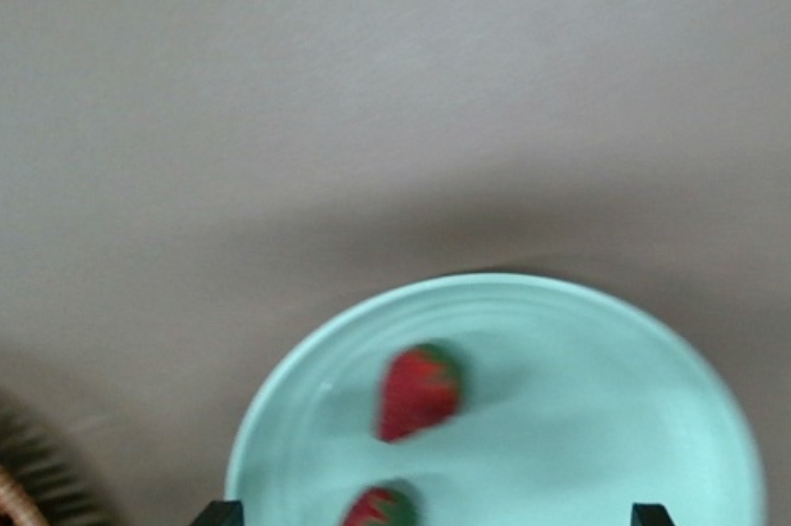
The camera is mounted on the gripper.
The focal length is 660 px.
Q: If only the left half of the picture were kept, would the part of the mint plate at <678, 398> be cropped out?
A. yes
B. no
A: A
Q: To push the mint plate at <678, 398> aside, should the gripper travel along the left or right part of the frame?
A. right
B. left
A: A
